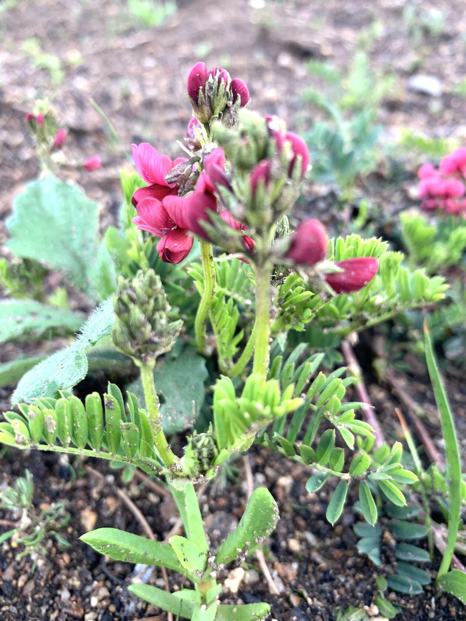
Depth estimate for the flower bud @ x=143, y=318, please. Report lengths in inches.
8.1 inches
Depth estimate for the green stem @ x=262, y=320, please. Report lengths in inches.
8.2 inches
Depth estimate for the spot at pixel x=73, y=472, please. Report lengths in inches.
11.8 inches
Depth estimate for the spot at pixel x=1, y=311, please. Report lengths in inches.
12.0 inches
Depth estimate for the spot at pixel x=228, y=499, please. Report lengths in inches.
11.6 inches
Depth estimate for the spot at pixel x=425, y=529, please. Report lengths in inches.
10.5 inches
Find the distance between the spot at pixel x=228, y=499 and the green stem @ x=262, y=320. Report lengths in inches.
4.3 inches
